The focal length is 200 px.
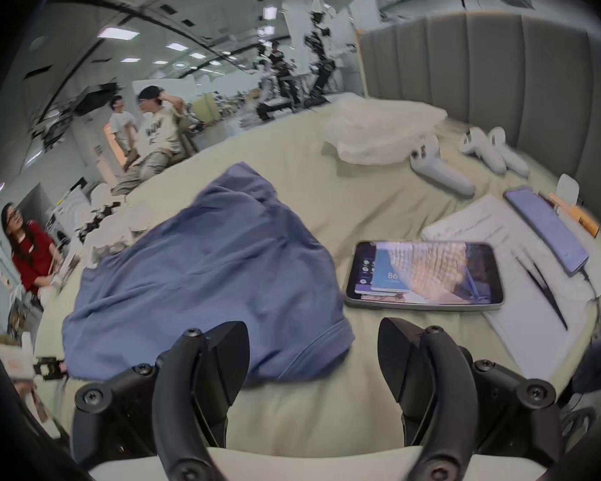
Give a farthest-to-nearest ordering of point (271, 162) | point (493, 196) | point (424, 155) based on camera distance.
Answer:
point (271, 162) > point (424, 155) > point (493, 196)

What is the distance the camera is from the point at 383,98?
2.276 ft

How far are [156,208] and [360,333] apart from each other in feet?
1.989

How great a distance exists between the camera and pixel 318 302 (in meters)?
0.157

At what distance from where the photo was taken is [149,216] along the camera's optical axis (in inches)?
17.84

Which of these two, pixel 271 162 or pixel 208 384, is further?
pixel 271 162

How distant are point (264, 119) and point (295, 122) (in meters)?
3.430

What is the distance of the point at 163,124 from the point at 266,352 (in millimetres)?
1843

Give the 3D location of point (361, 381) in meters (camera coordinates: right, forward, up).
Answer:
(0.043, 0.122, -0.105)

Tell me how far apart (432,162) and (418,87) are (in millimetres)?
490

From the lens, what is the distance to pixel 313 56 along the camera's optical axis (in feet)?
6.043

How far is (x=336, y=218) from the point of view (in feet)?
0.835

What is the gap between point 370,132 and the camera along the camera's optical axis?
0.320 meters

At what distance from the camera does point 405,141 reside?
0.299 m

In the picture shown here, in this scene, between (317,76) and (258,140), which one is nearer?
(258,140)

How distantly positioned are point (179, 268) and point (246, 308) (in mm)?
162

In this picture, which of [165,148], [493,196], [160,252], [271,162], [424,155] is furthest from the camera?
[165,148]

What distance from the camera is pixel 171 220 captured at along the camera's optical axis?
1.137 feet

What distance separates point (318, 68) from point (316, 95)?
1.167 ft

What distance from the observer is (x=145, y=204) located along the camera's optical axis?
56.9 cm

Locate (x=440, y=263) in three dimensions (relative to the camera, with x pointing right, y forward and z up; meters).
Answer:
(0.131, 0.159, -0.023)

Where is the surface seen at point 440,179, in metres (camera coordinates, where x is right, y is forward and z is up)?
(0.203, 0.238, 0.088)

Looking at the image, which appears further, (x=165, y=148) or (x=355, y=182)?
(x=165, y=148)
